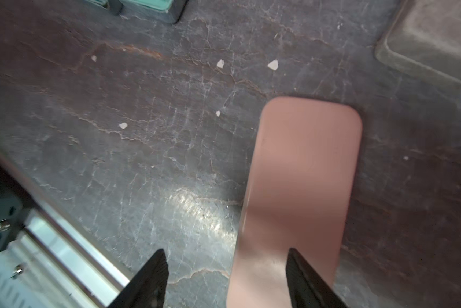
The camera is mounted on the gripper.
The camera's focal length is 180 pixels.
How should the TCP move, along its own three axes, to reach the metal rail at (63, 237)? The fingertips will meet the metal rail at (63, 237) after a gripper-frame move of 182 mm to the left, 76 mm down and 79 mm forward.
